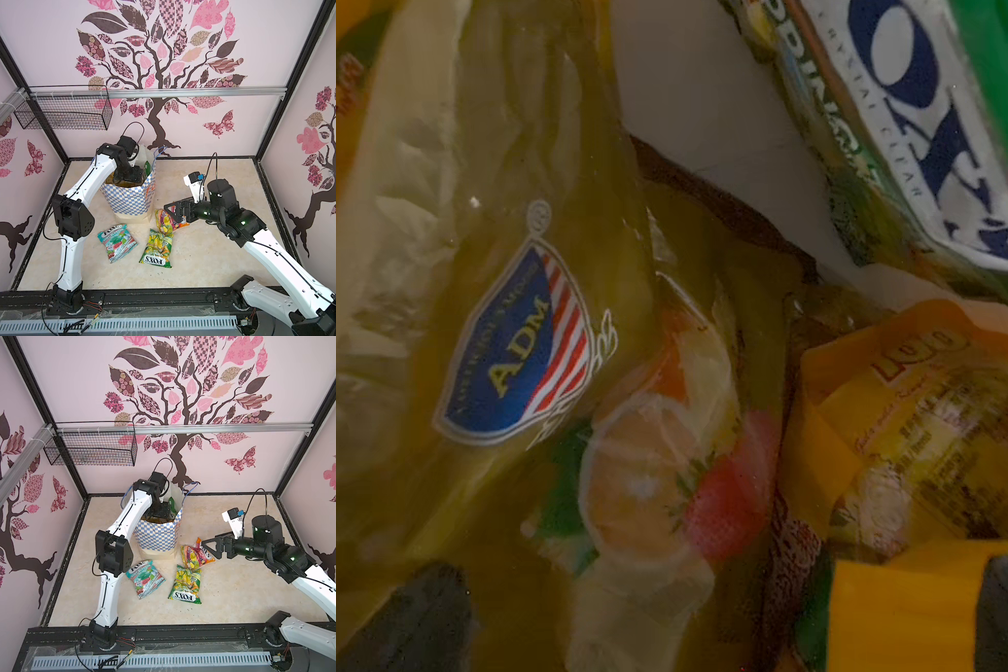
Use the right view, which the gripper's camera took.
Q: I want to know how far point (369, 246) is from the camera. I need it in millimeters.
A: 94 mm
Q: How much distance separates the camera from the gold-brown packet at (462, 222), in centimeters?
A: 9.9 cm
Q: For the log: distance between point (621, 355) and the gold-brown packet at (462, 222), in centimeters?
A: 5.1 cm
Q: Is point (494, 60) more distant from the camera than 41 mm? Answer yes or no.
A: yes
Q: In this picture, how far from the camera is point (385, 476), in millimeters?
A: 104 mm
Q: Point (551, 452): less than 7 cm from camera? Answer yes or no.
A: no
